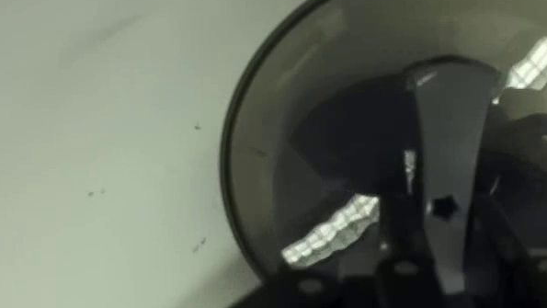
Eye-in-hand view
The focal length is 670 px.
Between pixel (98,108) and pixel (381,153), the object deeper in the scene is pixel (98,108).
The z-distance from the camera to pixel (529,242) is 0.182 m.
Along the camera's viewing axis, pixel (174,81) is 0.281 m out.
